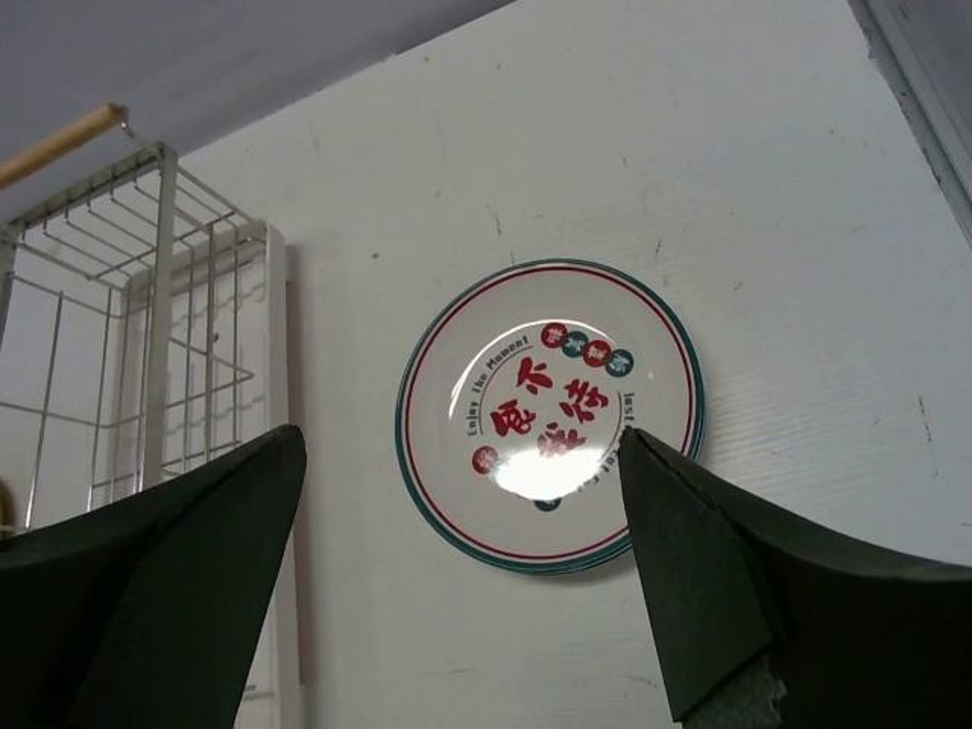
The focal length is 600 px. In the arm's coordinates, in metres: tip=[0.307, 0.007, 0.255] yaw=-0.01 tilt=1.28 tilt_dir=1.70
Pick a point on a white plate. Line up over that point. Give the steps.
White plate: pixel (552, 356)
Going straight down, the gripper lands at: (633, 533)
Gap right in the picture ~ -0.042 m
Gap up in the picture ~ 0.114 m
Picture right, in the arm's axes = (cos(yaw), sin(yaw)) = (cos(-0.01), sin(-0.01)) = (1.000, -0.010)
Picture up, in the arm's axes = (-sin(yaw), cos(yaw)) = (0.010, 1.000)
Move = gap right * picture right + gap up * picture up = -0.042 * (1.000, -0.010) + 0.114 * (0.010, 1.000) = (-0.041, 0.114) m
New position = tip + move = (0.307, 0.007) + (-0.041, 0.114) = (0.266, 0.121) m
Distance to move = sqrt((-0.041)**2 + 0.114**2) = 0.121 m
Lined up already (within 0.02 m)? 0.121 >= 0.02, so no
